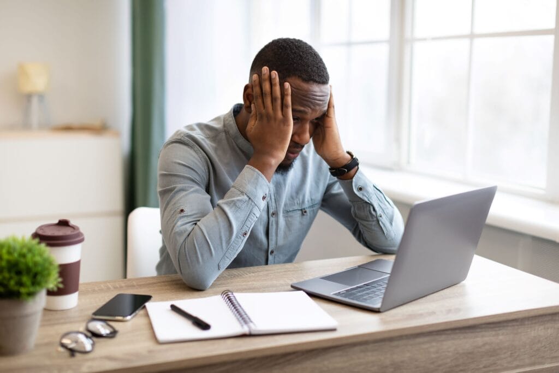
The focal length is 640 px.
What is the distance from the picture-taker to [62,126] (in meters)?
3.50

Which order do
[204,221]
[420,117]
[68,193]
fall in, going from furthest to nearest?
[68,193], [420,117], [204,221]

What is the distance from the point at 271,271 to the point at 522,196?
1.17 metres

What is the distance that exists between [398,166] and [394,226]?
3.81ft

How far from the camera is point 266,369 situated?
114cm

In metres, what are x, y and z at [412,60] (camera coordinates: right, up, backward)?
(0.59, 0.56, -2.84)

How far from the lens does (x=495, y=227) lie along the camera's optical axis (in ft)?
6.94

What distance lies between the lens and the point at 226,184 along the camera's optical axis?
178cm

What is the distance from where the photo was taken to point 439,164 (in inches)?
109

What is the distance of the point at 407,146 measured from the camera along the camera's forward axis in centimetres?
293

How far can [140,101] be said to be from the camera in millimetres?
3432

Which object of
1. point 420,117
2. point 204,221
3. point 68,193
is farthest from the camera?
point 68,193

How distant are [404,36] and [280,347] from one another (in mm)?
2039

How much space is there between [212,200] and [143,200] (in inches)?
68.8

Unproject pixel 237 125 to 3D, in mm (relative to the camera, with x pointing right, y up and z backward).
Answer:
(-120, 172, -1828)

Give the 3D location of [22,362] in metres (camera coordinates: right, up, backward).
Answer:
(-0.42, -0.29, -1.05)

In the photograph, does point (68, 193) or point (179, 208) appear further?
point (68, 193)

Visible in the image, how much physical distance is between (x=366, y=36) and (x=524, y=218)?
1389 mm

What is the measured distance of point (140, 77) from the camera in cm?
343

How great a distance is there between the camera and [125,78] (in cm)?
379

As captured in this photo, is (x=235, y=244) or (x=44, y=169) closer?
(x=235, y=244)

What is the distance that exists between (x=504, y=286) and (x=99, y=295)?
36.2 inches

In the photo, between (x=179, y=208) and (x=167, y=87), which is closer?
(x=179, y=208)
